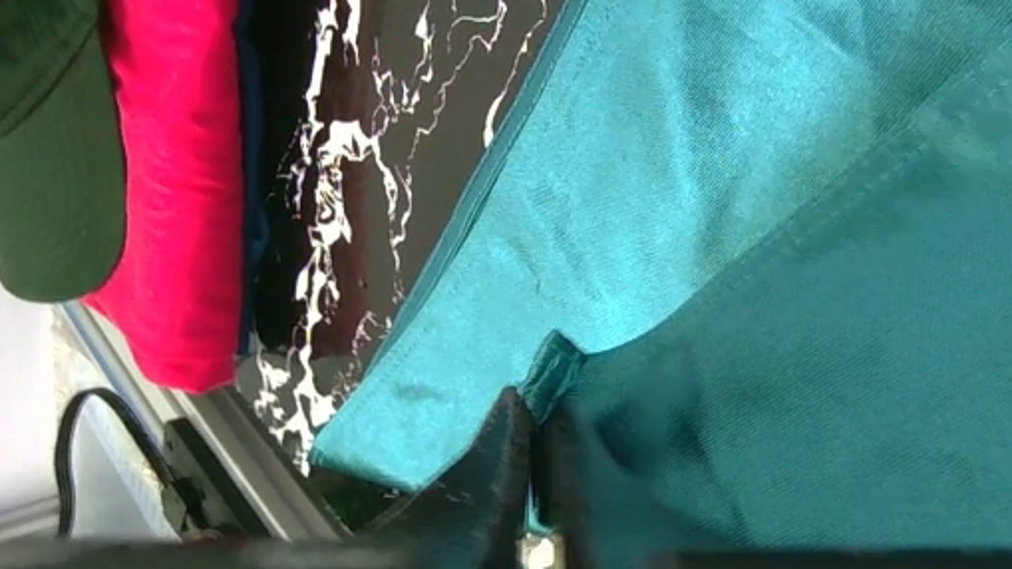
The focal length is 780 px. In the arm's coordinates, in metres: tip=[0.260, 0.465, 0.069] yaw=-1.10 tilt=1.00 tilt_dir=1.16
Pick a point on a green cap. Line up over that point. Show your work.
Green cap: at (22, 128)
Where the gripper would land: (676, 374)
Gap right in the picture: about -0.258 m
Gap up in the picture: about 0.068 m
Picture right, in the arm's axes = (cos(yaw), sin(yaw)) = (cos(-1.10), sin(-1.10)) = (0.454, -0.891)
Picture up, in the arm's axes = (-sin(yaw), cos(yaw)) = (0.891, 0.454)
Move = gap right * picture right + gap up * picture up = -0.258 * (0.454, -0.891) + 0.068 * (0.891, 0.454) = (-0.057, 0.261) m
Goal = tip + move = (0.260, 0.465) + (-0.057, 0.261) = (0.203, 0.726) m
Length of the move = sqrt((-0.057)^2 + 0.261^2) = 0.267 m
Lined up already (within 0.02 m)? 0.267 >= 0.02, so no
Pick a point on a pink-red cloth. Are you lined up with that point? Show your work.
Pink-red cloth: at (171, 88)
Where the gripper would land: (676, 374)
Gap right in the picture: about -0.192 m
Gap up in the picture: about 0.079 m
Picture right, in the arm's axes = (cos(yaw), sin(yaw)) = (cos(-1.10), sin(-1.10)) = (0.454, -0.891)
Picture up, in the arm's axes = (-sin(yaw), cos(yaw)) = (0.891, 0.454)
Move = gap right * picture right + gap up * picture up = -0.192 * (0.454, -0.891) + 0.079 * (0.891, 0.454) = (-0.017, 0.207) m
Goal = tip + move = (0.260, 0.465) + (-0.017, 0.207) = (0.243, 0.672) m
Length of the move = sqrt((-0.017)^2 + 0.207^2) = 0.208 m
Lined up (within 0.02 m)? 0.208 >= 0.02, so no
